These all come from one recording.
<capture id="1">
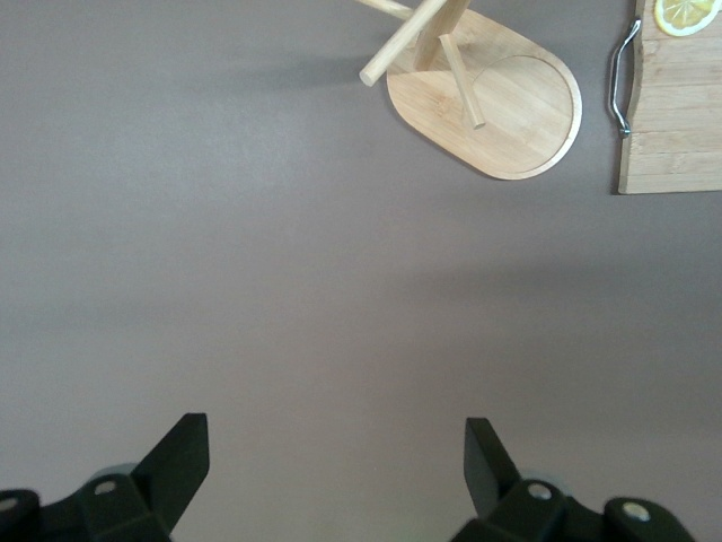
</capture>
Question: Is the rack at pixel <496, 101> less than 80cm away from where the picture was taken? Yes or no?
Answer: Yes

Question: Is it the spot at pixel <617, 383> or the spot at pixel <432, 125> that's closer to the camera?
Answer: The spot at pixel <432, 125>

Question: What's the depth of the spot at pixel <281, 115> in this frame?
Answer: 48.4cm

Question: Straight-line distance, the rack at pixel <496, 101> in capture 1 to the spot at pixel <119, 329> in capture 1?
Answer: 52.6cm

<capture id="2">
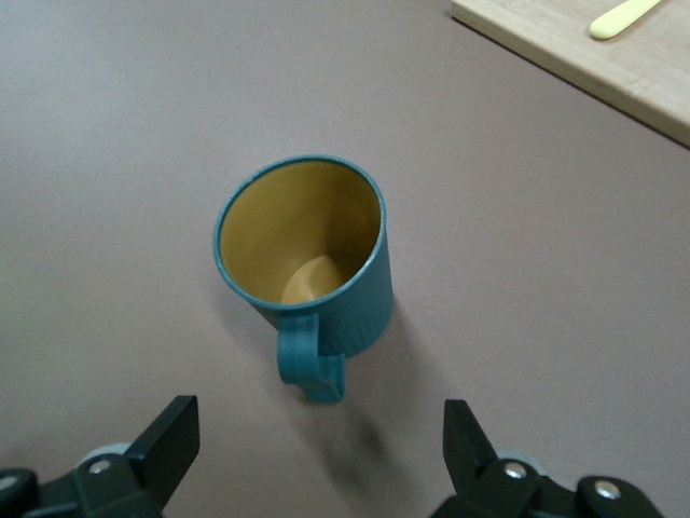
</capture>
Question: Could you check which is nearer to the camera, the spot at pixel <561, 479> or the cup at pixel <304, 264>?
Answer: The spot at pixel <561, 479>

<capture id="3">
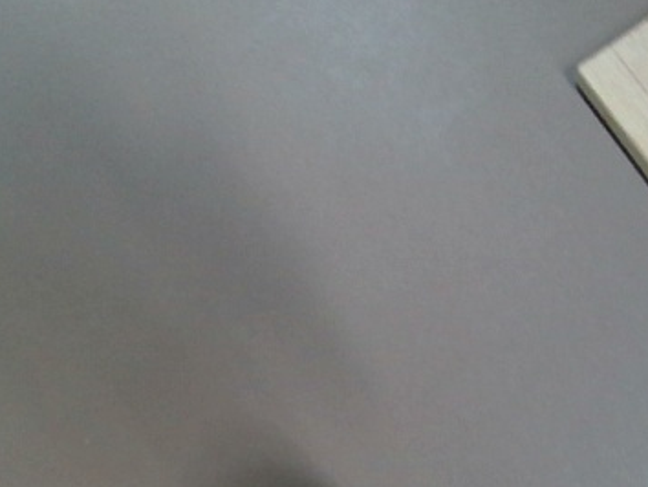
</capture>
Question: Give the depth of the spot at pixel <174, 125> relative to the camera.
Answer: 46.4cm

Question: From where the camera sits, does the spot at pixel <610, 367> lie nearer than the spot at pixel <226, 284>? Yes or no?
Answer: Yes

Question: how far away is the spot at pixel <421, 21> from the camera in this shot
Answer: 43.9cm

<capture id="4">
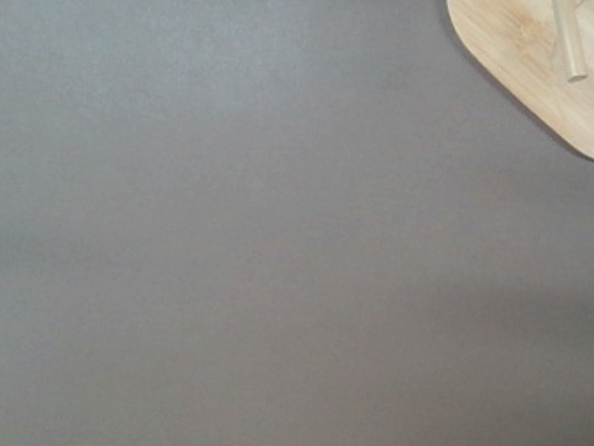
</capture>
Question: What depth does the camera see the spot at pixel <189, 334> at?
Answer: 54.6cm

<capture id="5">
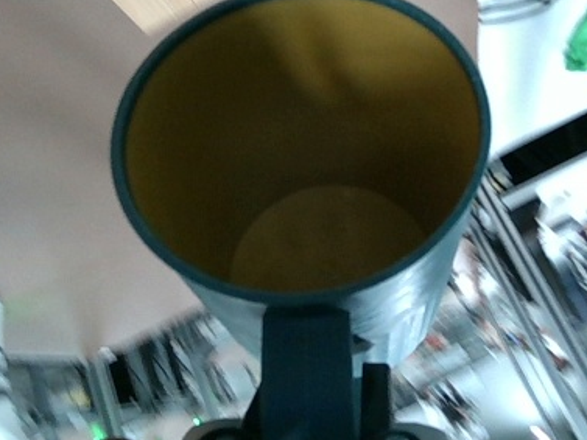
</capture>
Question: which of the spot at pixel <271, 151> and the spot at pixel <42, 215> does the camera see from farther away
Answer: The spot at pixel <42, 215>

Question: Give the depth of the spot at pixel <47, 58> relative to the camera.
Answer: 66.1cm

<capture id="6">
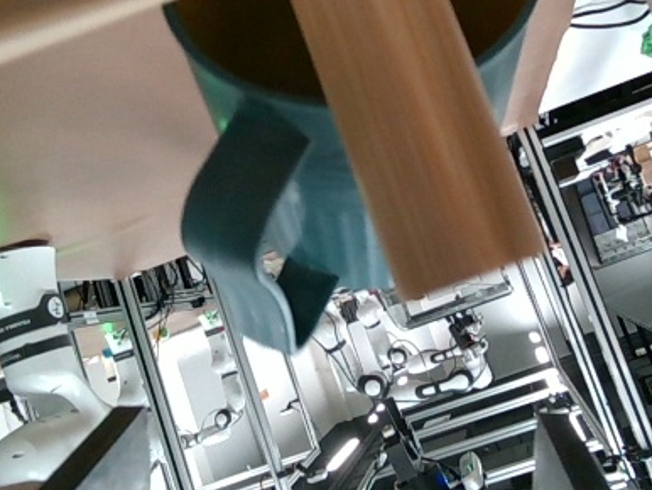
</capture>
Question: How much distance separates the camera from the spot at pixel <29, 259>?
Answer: 115.1cm

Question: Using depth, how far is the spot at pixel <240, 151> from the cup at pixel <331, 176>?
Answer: 2.1cm

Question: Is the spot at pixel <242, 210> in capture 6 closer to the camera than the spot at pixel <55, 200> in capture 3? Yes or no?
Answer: Yes

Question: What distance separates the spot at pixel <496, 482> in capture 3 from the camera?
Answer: 37.8cm

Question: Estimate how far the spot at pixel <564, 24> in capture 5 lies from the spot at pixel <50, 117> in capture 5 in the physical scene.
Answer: 86.4cm

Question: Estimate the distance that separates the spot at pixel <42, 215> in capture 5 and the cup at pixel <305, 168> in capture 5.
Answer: 84.0cm

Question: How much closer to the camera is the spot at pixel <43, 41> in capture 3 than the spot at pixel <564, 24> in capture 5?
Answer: 53.5cm

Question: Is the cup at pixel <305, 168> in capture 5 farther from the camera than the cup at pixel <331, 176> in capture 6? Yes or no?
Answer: Yes

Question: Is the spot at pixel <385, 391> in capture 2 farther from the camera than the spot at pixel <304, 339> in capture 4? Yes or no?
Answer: No

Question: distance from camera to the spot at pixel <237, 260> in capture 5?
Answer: 20.9cm

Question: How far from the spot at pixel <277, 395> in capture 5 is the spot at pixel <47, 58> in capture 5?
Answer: 63.3cm

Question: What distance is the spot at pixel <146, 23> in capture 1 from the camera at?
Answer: 46.4cm

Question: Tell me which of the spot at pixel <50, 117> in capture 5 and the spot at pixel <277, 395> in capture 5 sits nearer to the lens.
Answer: The spot at pixel <277, 395> in capture 5

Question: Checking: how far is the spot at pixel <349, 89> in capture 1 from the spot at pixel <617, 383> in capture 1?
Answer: 48.6cm

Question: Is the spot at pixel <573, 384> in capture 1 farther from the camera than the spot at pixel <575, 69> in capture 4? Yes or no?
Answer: Yes

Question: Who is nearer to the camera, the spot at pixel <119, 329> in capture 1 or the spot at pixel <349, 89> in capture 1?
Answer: The spot at pixel <349, 89> in capture 1

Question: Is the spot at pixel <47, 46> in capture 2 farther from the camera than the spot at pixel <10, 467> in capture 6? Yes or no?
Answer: No

